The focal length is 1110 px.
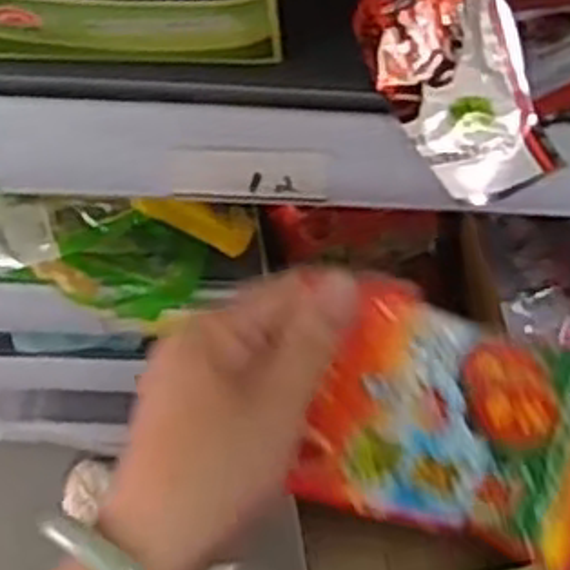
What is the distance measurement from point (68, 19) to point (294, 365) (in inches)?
5.71

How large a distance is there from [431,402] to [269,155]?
114 millimetres

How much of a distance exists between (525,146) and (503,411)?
0.132 metres

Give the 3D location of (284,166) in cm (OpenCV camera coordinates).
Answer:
(0.0, -4.3, 39.7)

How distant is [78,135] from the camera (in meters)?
0.398

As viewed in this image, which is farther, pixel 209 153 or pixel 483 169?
pixel 209 153

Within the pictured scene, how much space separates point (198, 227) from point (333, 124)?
0.825ft

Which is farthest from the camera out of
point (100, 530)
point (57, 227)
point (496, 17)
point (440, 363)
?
point (57, 227)

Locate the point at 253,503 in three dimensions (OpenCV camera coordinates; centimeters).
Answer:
(-1.1, 7.6, 39.2)

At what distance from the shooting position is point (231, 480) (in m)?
0.389

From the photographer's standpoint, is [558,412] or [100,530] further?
[558,412]

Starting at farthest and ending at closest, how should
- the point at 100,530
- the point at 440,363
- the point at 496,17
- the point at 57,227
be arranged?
the point at 57,227 → the point at 440,363 → the point at 100,530 → the point at 496,17

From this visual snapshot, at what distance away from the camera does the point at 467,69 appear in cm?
33.8

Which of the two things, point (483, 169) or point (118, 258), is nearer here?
point (483, 169)

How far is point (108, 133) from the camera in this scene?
0.397 meters

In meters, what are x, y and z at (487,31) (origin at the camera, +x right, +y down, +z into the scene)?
(0.061, -0.077, 0.330)

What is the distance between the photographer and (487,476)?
1.418 feet

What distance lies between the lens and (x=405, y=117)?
0.363m

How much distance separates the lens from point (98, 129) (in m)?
0.396

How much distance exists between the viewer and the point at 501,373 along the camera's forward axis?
423mm

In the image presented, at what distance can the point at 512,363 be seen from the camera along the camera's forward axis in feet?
1.394

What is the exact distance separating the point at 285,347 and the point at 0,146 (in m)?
0.125

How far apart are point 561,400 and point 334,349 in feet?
0.309
